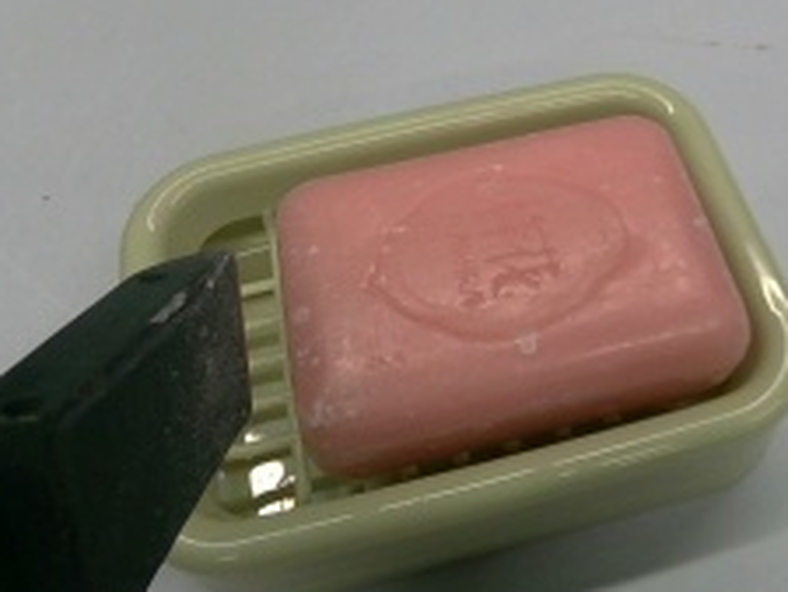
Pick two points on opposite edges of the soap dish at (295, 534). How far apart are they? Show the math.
Physical span ~ 8.9 cm
Edge pixels: (413, 114), (510, 541)
Apparent span = sqrt((510 - 413)**2 + (541 - 114)**2) = 438 px
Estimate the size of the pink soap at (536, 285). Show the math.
Physical span ~ 7.5 cm
Edge pixels: (288, 339), (717, 247)
Apparent span = sqrt((717 - 288)**2 + (339 - 247)**2) = 439 px
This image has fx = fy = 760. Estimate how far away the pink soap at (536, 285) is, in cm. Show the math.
Distance from the camera = focal length * physical span / apparent span = 760 * 7.5 / 439 = 13.0 cm
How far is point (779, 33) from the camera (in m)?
0.219
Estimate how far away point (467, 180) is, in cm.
13.9
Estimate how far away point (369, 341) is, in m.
0.124
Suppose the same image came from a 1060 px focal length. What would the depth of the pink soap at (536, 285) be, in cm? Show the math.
Distance from the camera = focal length * physical span / apparent span = 1060 * 7.5 / 439 = 18.1 cm
